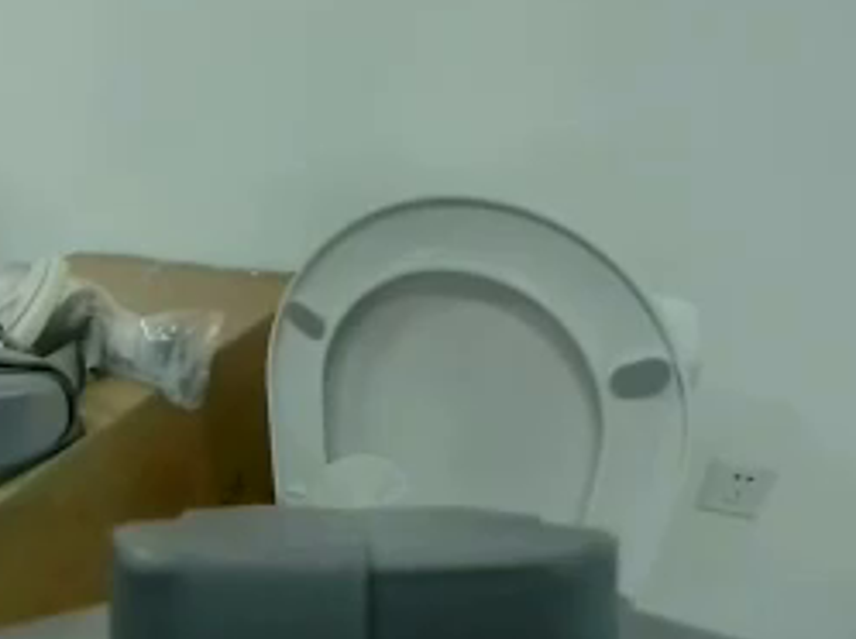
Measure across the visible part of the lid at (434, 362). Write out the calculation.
Actual size ≈ 33.0 cm
Edge pixels: (275, 326), (684, 419)
Size in the image = √((684 - 275)² + (419 - 326)²) = 419 px
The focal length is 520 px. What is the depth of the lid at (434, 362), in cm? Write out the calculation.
Distance from the camera = focal length × actual size / size in the image = 520 × 33.0 / 419 = 41.0 cm
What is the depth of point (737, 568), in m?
0.591
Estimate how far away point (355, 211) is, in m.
0.630
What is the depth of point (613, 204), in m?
0.493
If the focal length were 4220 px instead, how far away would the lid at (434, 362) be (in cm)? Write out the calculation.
Distance from the camera = focal length × actual size / size in the image = 4220 × 33.0 / 419 = 332.4 cm
